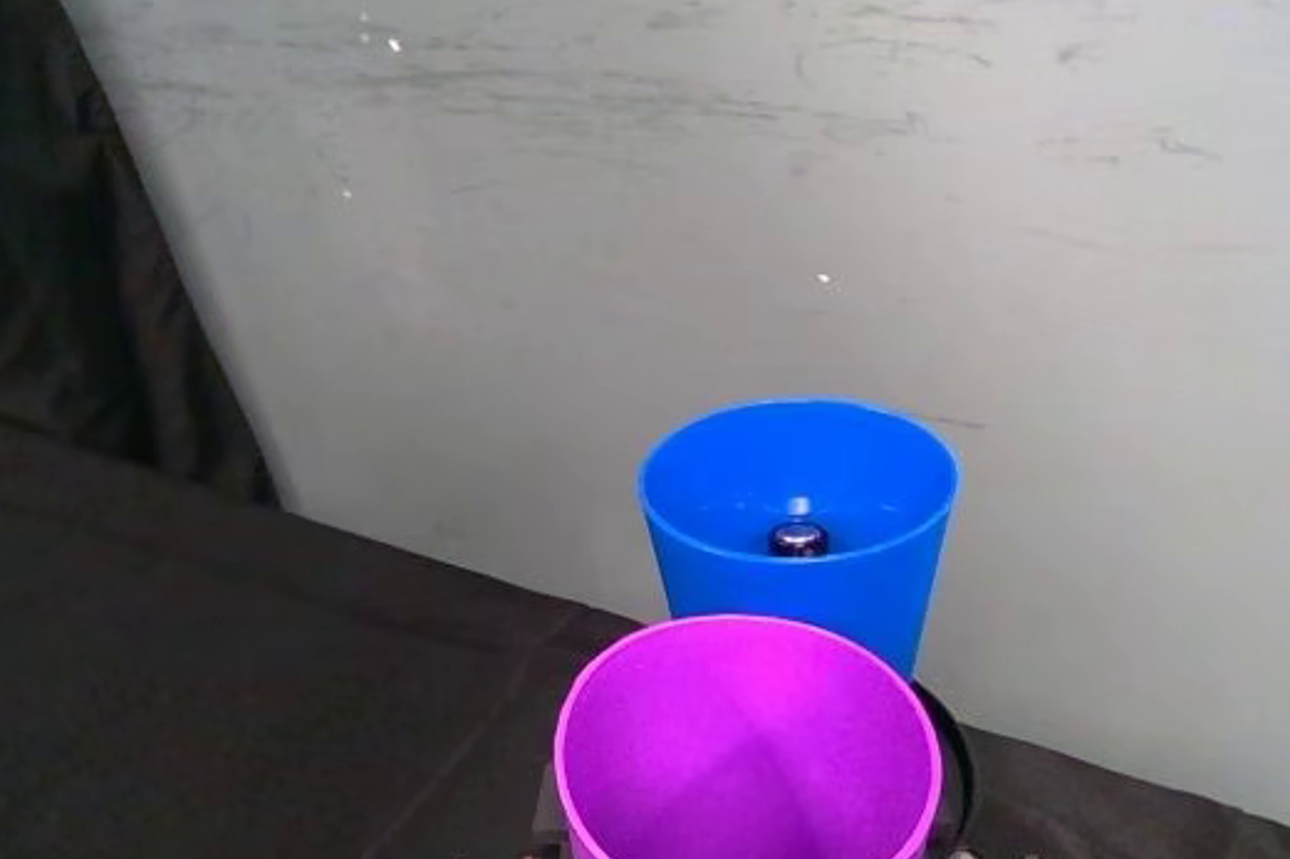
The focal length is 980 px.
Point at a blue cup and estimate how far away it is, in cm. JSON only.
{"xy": [857, 474], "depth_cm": 21.9}
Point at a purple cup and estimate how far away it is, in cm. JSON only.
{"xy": [748, 763], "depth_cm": 15.7}
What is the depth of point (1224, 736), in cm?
66.8
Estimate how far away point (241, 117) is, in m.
0.797
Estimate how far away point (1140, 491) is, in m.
0.600
